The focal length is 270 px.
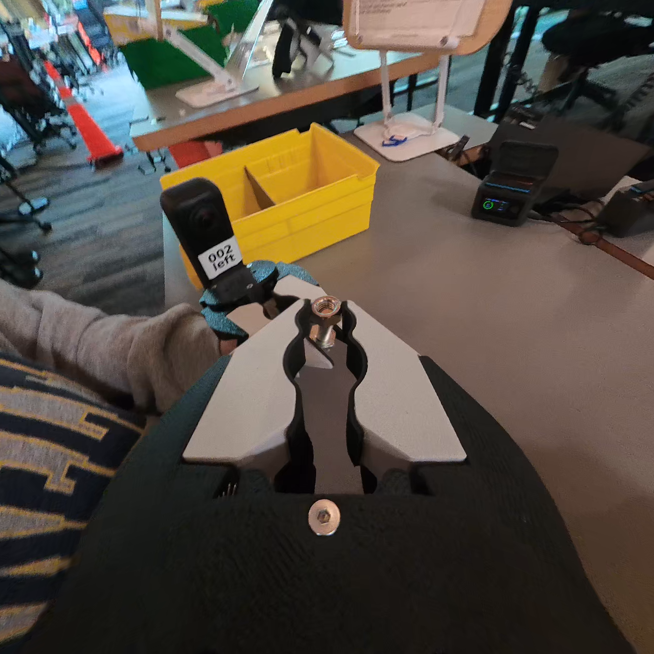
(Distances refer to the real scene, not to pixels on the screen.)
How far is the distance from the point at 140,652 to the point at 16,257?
2736 millimetres

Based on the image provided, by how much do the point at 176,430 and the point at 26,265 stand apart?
2614mm

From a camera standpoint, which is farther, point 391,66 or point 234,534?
point 391,66

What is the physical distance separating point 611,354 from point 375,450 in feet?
1.147

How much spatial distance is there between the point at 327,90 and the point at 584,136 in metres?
0.513

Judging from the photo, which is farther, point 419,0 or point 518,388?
point 419,0

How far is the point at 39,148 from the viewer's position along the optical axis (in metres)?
3.395

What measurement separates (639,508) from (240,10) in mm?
2163

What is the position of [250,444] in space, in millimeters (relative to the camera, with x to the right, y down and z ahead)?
(-19, 29, 67)

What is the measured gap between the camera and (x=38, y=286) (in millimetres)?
1672

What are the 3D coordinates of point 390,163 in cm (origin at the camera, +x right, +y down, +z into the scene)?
(13.5, -34.4, 57.8)

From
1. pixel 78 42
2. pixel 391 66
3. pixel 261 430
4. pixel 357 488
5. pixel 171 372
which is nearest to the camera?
pixel 261 430

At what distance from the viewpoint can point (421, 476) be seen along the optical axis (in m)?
0.062

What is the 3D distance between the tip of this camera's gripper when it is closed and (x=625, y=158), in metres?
0.550

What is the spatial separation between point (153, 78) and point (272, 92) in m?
0.498

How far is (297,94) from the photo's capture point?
24.22 inches

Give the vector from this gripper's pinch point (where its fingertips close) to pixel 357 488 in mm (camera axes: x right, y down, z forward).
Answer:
(27, 156, 89)

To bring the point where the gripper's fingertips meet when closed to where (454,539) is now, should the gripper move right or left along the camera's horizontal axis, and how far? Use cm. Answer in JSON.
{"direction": "right", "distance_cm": 2.2}

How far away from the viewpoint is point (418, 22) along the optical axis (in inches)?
19.05

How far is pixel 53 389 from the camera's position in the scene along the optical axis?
0.223 meters

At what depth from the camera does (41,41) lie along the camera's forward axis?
3745 mm

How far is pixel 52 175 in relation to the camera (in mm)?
2784

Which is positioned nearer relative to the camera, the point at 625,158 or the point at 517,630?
the point at 517,630

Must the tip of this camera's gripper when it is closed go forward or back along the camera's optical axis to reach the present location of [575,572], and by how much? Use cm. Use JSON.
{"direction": "back", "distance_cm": 10.7}

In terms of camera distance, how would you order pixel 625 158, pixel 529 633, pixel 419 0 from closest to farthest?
1. pixel 529 633
2. pixel 625 158
3. pixel 419 0

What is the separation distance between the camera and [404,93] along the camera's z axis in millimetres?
2671

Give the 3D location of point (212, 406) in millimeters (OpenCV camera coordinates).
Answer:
(-32, 22, 77)
